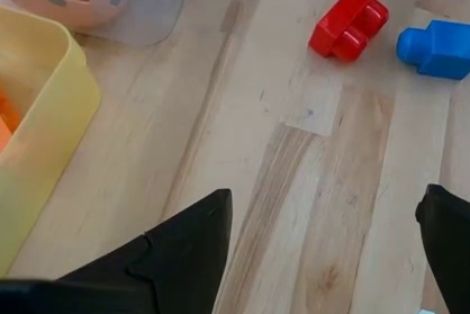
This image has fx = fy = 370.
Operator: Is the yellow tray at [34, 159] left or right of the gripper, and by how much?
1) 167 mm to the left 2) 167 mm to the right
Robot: 1)
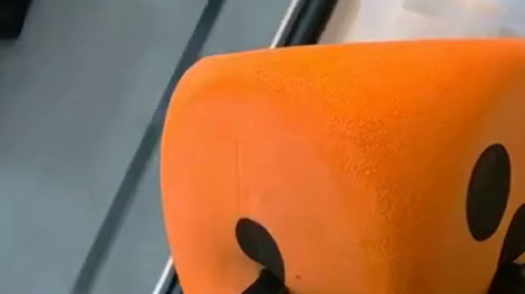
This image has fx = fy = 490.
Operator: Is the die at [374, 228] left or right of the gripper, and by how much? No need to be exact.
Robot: 3 mm to the left.
